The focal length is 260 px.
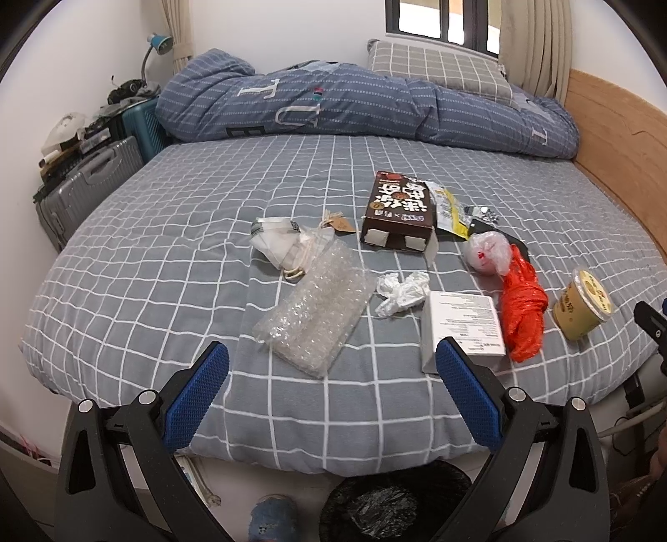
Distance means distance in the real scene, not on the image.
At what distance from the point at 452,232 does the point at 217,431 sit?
0.38 meters

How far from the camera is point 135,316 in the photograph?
0.25 m

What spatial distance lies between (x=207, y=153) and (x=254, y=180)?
0.36 metres

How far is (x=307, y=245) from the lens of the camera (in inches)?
11.88

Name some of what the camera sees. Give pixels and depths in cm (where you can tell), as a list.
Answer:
- bed (124, 259): 32.9 cm
- white box (463, 329): 20.1 cm
- crumpled white wrapper (402, 292): 25.3 cm
- black-lined bin (396, 504)
- bubble wrap (316, 308): 24.2 cm

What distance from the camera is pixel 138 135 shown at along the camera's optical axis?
0.70 meters

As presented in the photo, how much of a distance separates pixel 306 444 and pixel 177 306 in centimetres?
21.5

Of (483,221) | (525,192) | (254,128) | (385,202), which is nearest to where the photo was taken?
(385,202)

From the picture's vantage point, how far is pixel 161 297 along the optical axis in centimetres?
27.6

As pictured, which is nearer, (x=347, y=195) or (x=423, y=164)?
(x=347, y=195)

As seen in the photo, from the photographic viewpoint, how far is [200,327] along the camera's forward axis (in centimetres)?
25.7

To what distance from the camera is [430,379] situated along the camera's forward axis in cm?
20.9

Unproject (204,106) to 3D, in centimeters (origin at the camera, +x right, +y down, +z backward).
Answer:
(-48.0, -63.7, -73.2)

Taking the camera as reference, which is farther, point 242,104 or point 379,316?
point 242,104

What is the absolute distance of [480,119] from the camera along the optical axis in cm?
66.6

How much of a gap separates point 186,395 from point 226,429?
0.17m

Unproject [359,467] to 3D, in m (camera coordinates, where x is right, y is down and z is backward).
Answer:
(0.026, 0.176, -0.185)

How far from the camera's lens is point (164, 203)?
1.531 ft
